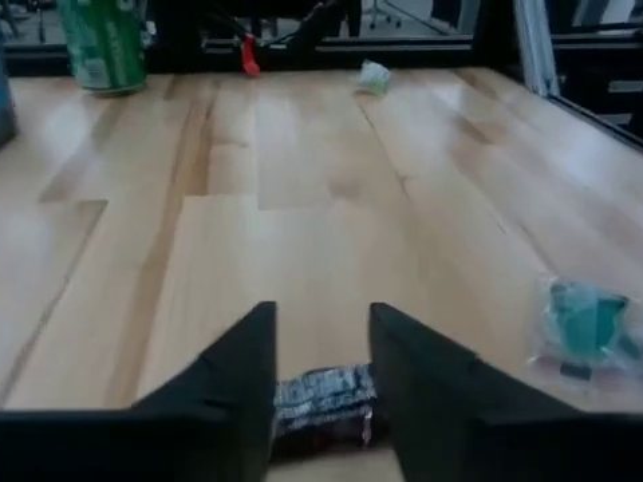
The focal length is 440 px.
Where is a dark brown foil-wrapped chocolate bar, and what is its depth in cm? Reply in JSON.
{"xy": [330, 415], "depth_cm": 13.3}
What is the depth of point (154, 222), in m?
0.23
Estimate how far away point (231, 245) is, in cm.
21.6
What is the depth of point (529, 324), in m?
0.17
